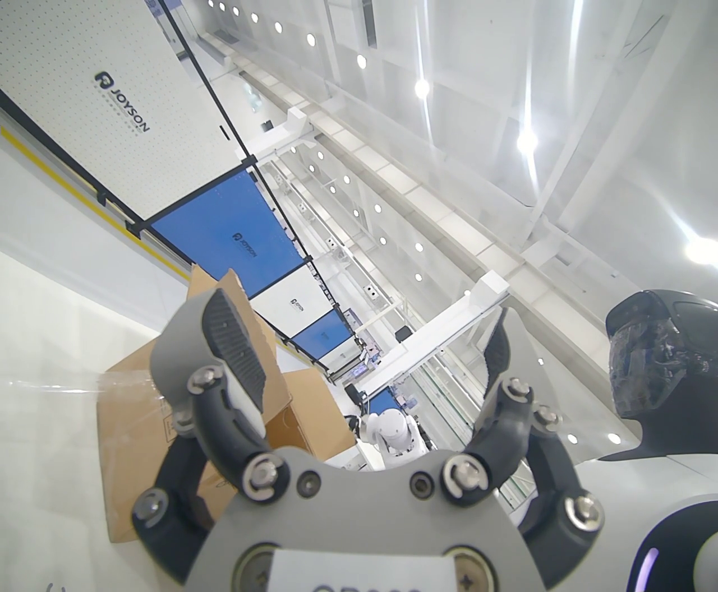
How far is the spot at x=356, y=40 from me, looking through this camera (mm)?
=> 5451 mm
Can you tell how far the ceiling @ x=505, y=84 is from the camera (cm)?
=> 413.4 cm
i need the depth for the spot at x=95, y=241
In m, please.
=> 1.614 m
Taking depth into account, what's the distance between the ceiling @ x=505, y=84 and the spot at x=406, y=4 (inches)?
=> 90.0 in
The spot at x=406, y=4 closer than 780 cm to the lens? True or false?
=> True
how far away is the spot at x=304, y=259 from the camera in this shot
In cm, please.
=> 345.5 cm
